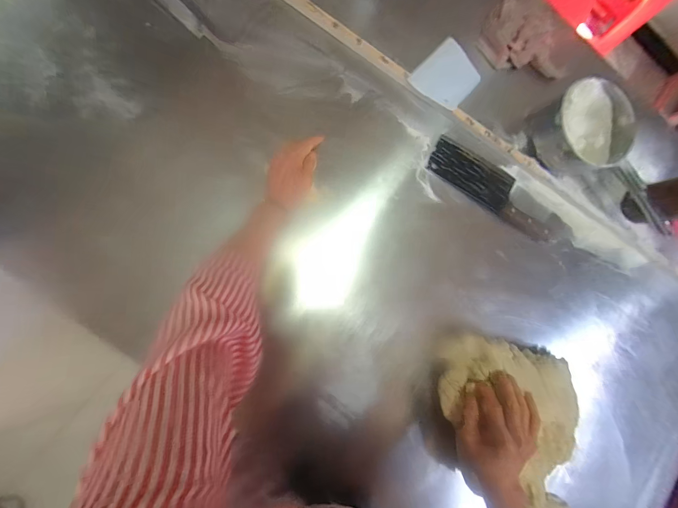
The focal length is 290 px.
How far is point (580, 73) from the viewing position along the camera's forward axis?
23.26 inches

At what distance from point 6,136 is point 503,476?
841 mm

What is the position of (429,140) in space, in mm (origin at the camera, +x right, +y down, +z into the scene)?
(172, -215, 547)

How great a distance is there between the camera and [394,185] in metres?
0.555

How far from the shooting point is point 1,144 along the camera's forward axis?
419 mm

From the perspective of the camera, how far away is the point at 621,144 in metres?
0.553

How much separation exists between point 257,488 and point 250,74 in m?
0.677

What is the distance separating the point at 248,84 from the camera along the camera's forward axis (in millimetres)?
494

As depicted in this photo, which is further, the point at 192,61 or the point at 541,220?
the point at 541,220

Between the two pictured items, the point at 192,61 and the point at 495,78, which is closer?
the point at 192,61

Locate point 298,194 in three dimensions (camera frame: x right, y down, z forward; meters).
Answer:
(-0.061, -0.089, 0.430)

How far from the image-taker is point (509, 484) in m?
0.377

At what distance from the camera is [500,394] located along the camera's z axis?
16.72 inches

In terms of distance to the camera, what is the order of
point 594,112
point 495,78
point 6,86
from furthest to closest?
point 495,78, point 594,112, point 6,86

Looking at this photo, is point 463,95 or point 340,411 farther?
point 463,95

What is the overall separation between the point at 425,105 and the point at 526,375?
1.640 feet

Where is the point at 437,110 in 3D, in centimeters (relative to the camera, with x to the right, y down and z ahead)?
(18.6, -27.1, 54.3)

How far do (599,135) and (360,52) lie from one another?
481 mm

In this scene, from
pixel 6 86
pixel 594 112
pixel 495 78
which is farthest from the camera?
pixel 495 78

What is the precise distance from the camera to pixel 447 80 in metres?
0.565

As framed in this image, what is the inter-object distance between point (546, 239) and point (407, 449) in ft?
1.536

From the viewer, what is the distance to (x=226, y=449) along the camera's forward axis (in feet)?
0.733

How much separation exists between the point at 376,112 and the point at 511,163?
28.8 cm
